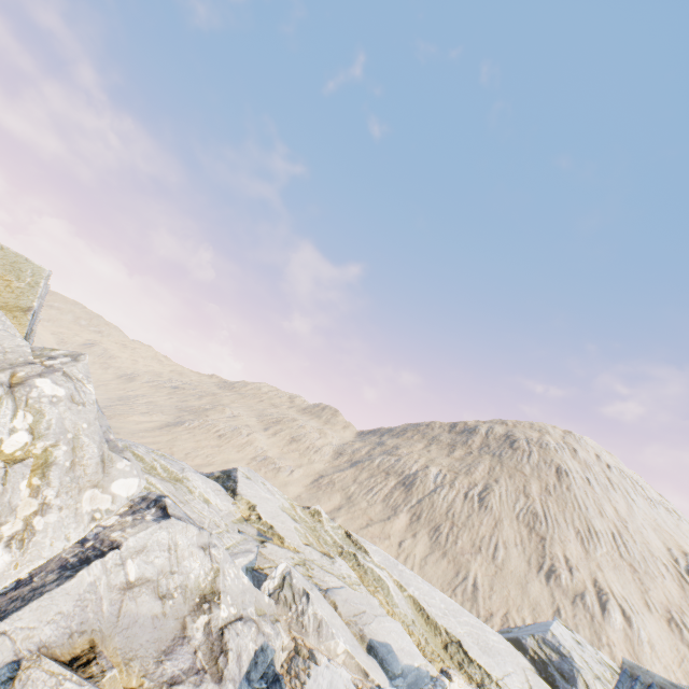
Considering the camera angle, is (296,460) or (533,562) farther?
(296,460)

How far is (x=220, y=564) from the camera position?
10.1 m

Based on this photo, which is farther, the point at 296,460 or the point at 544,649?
the point at 296,460

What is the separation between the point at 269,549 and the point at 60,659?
34.3ft

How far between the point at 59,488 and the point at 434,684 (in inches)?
530

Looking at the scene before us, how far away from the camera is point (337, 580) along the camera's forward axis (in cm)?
1681

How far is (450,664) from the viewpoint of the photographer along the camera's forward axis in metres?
16.6

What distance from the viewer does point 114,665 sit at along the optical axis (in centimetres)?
721

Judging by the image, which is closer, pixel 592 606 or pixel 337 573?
pixel 337 573

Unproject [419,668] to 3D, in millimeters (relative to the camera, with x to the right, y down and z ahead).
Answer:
(2749, 11885, 12656)

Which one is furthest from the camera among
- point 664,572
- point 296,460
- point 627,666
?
point 296,460

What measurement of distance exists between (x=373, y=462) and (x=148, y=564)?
72952mm

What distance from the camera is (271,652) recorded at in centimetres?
946

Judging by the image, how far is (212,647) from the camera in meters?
8.37

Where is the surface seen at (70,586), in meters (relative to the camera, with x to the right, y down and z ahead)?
(-5.76, 5.08, 7.24)

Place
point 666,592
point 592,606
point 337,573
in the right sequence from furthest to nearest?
point 666,592 → point 592,606 → point 337,573

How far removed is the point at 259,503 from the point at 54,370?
1317 cm

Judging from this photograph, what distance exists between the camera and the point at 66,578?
7.31 meters

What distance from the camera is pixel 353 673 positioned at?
978 cm

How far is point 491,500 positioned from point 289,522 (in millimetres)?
54395

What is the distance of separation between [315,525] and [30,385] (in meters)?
17.0

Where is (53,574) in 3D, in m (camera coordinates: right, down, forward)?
(-6.30, 4.98, 7.46)

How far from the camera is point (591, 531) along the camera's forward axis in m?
56.7
